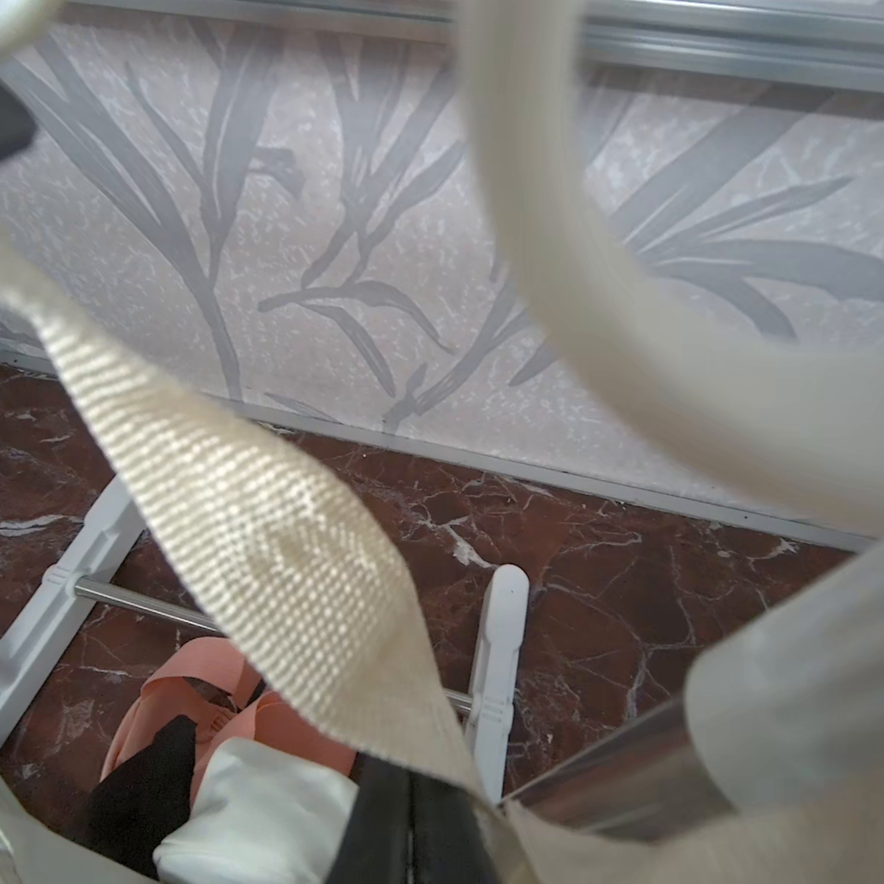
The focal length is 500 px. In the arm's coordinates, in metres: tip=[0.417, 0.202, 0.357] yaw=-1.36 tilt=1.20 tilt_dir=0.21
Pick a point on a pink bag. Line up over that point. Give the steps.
Pink bag: at (192, 689)
Where the gripper would land: (407, 873)
Offset right in the image ≈ -0.163 m
Offset up in the image ≈ 0.096 m
Image right, in the arm's axes = (cos(yaw), sin(yaw)) = (cos(-1.36), sin(-1.36)) = (0.209, -0.978)
Image up, in the arm's axes = (-sin(yaw), cos(yaw)) = (0.978, 0.209)
Move = offset right × image right + offset up × image up = -0.163 × (0.209, -0.978) + 0.096 × (0.978, 0.209) = (0.060, 0.179) m
New position = tip + move = (0.417, 0.202) + (0.060, 0.179) = (0.477, 0.381) m
Distance to move = √(0.060² + 0.179²) = 0.189 m
Already lined up (within 0.02 m)? 0.189 ≥ 0.02, so no
